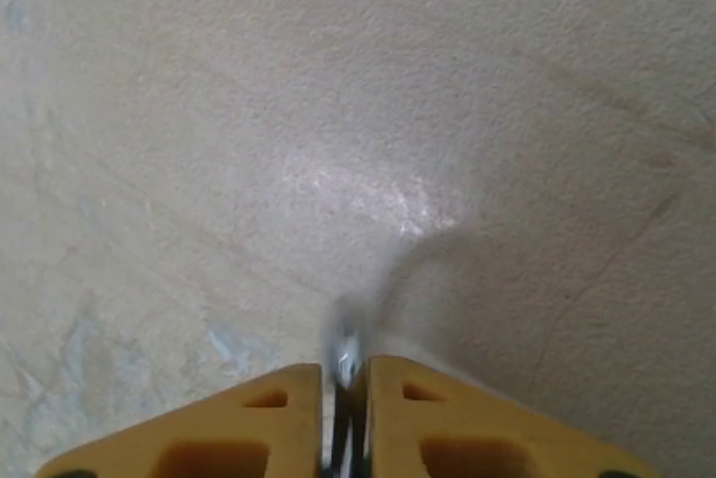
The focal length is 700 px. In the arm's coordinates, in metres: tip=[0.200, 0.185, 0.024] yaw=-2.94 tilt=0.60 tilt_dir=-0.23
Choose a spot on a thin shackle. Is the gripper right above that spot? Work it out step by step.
Thin shackle: at (348, 348)
Where the gripper would land: (404, 341)
Gap right in the picture ≈ -0.011 m
Gap up in the picture ≈ -0.005 m
Picture right, in the arm's axes = (cos(yaw), sin(yaw)) = (cos(-2.94), sin(-2.94)) = (-0.980, -0.200)
Picture up, in the arm's axes = (-sin(yaw), cos(yaw)) = (0.200, -0.980)
Move = gap right · picture right + gap up · picture up = -0.011 · (-0.980, -0.200) + (-0.005) · (0.200, -0.980) = (0.010, 0.007) m
Target = tip + move = (0.200, 0.185) + (0.010, 0.007) = (0.210, 0.192) m
Distance to move = √(0.010² + 0.007²) = 0.012 m
Lined up (within 0.02 m)? 0.012 < 0.02, so yes
